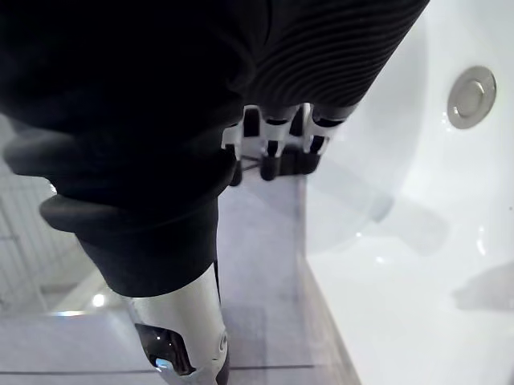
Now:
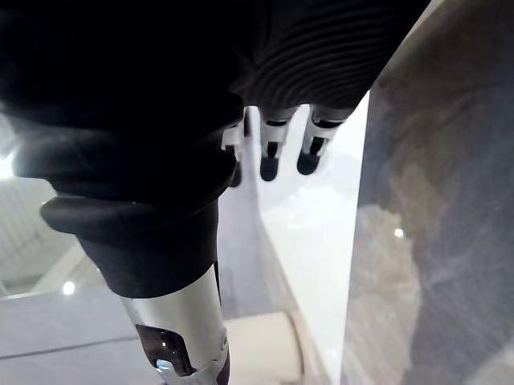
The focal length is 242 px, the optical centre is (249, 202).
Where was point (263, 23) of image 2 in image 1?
on the gripper
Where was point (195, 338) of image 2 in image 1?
on the gripper
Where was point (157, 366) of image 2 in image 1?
on the gripper
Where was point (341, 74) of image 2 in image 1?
on the gripper
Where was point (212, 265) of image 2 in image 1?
on the gripper
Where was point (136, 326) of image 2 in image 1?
on the gripper
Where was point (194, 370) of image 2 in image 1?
on the gripper
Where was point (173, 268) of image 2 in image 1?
on the gripper
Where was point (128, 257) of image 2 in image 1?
on the gripper
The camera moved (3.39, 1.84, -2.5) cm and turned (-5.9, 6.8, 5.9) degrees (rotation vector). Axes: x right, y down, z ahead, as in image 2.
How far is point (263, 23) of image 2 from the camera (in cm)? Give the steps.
Match in image 1: it moves with the camera, so can't triangulate
Depth ≈ 5.7 cm
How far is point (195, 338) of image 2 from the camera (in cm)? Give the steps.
Match in image 1: it moves with the camera, so can't triangulate
Depth ≈ 8.4 cm
